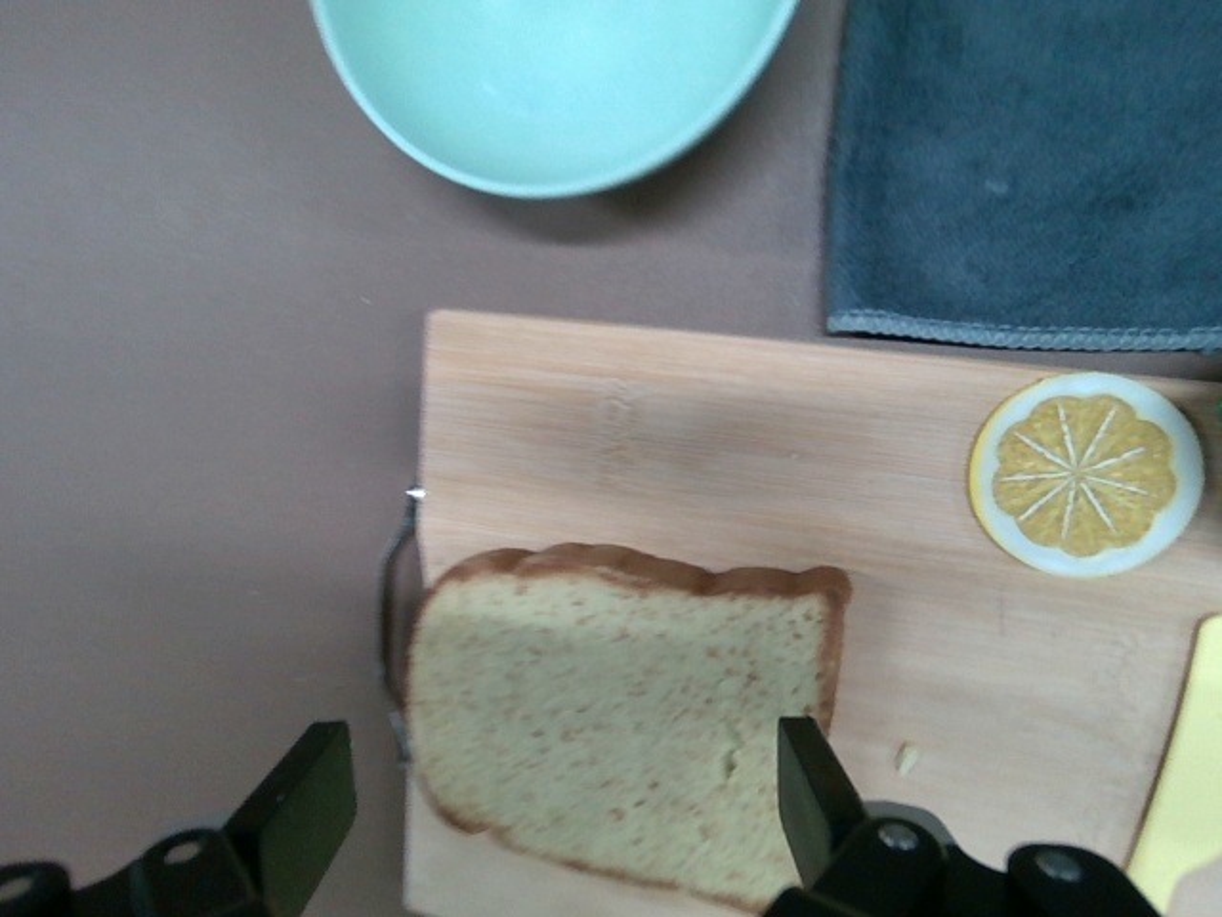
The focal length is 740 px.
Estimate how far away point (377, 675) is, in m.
0.29
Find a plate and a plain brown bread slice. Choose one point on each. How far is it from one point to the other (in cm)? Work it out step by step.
Plate: at (516, 96), depth ~ 22.7 cm
Plain brown bread slice: at (600, 688), depth ~ 24.0 cm
Gap in the image plane ~ 18.8 cm
Depth gap = 24.0 - 22.7 = 1.3 cm
Total distance = sqrt(gap in the image plane**2 + depth gap**2) = sqrt(18.8**2 + 1.3**2) = 18.8 cm
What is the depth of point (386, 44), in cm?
21.3
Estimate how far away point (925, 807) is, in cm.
23.9
